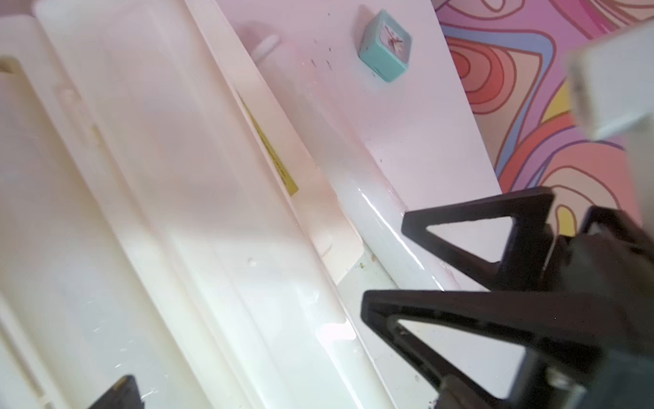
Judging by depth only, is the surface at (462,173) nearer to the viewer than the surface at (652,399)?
no
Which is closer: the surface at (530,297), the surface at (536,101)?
The surface at (530,297) is nearer the lens.
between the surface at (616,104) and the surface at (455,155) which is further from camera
The surface at (455,155) is the more distant one.
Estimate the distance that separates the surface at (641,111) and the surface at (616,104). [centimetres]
They're about 0.8 cm apart.
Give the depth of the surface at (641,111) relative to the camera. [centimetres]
Depth: 12.9 cm.
